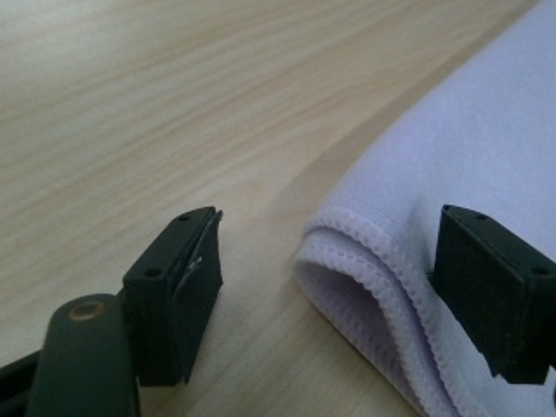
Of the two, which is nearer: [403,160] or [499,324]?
[499,324]

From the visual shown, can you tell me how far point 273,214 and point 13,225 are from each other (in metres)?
0.075

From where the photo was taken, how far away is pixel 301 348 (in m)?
0.110

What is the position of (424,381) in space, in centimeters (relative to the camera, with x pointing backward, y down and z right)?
(-8.7, 4.1, 3.5)

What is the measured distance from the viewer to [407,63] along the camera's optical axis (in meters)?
0.179

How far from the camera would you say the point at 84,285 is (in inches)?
4.11

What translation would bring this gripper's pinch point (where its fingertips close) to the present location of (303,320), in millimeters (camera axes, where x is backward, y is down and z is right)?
(0, 26, -6)

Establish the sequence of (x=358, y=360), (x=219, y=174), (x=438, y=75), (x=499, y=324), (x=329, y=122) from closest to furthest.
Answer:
(x=499, y=324), (x=358, y=360), (x=219, y=174), (x=329, y=122), (x=438, y=75)

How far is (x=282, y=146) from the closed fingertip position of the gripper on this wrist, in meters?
0.042

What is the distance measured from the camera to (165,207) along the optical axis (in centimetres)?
11.9

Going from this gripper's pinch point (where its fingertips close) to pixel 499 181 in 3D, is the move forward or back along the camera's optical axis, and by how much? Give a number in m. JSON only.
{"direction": "forward", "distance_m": 0.028}

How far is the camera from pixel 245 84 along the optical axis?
14.9cm

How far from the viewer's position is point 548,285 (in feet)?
0.205

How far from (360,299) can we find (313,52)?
116mm

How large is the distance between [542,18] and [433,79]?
85 millimetres

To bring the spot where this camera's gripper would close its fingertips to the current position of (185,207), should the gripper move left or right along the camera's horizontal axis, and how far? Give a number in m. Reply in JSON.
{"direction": "left", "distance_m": 0.043}

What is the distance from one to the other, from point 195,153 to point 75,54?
5.7cm

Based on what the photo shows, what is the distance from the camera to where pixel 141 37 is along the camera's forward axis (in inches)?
5.79

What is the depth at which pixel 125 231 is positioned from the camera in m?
0.113

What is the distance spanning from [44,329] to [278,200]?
76 mm

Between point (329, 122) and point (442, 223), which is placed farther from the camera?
point (329, 122)

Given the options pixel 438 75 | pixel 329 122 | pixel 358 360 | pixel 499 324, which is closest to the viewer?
pixel 499 324

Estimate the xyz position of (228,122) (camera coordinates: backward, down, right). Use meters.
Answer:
(-0.139, -0.031, -0.018)

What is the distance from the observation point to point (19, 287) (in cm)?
10.1

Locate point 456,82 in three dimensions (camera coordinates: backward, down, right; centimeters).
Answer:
(-16.2, -5.5, 7.8)

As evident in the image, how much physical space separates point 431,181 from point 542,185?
0.242 feet

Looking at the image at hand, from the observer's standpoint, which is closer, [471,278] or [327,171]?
[471,278]
